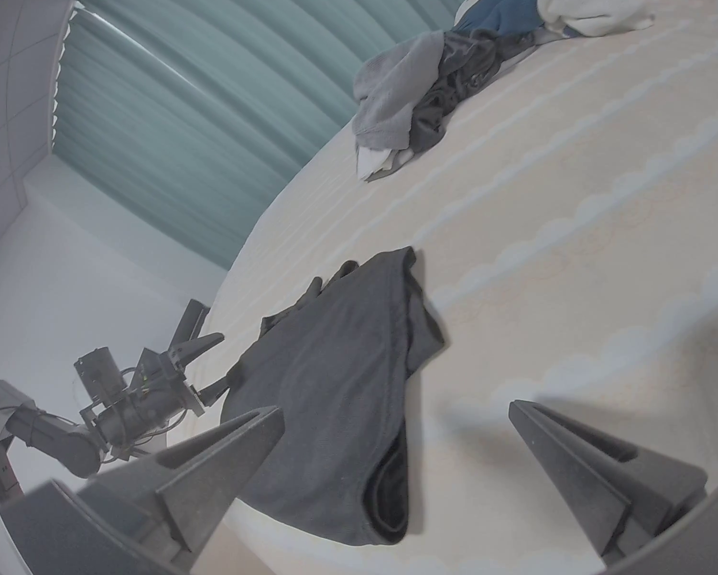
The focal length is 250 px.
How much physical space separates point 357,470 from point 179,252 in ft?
9.588

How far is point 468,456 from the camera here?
9.7 centimetres

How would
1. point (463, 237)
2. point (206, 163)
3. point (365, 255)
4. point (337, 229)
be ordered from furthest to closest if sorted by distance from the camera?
point (206, 163)
point (337, 229)
point (365, 255)
point (463, 237)

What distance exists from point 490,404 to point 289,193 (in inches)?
47.24

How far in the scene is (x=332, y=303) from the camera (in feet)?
0.749

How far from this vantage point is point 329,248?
35.5 centimetres

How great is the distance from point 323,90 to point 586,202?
1.607 metres

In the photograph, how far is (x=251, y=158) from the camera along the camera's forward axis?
1.604 meters

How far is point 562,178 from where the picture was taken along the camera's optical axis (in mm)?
123

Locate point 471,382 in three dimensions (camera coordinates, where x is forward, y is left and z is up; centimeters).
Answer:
(11.7, -5.8, -5.0)

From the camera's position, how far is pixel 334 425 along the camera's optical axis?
16.0 cm

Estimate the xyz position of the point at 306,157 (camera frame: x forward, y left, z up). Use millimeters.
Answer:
(1585, 375, 884)

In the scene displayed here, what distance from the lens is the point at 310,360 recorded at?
0.212 meters

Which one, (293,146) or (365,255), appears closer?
(365,255)

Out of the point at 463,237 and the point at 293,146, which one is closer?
the point at 463,237

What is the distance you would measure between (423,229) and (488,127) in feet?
0.471

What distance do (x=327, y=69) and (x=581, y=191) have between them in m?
1.581

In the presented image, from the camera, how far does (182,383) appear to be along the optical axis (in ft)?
1.020

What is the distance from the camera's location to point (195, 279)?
2.363 meters

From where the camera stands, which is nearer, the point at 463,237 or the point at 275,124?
the point at 463,237

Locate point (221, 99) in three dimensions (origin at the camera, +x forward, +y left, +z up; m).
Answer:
(1.255, 0.918, 1.184)

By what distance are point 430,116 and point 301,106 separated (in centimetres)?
142.6

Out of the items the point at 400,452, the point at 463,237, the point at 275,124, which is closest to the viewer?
the point at 400,452
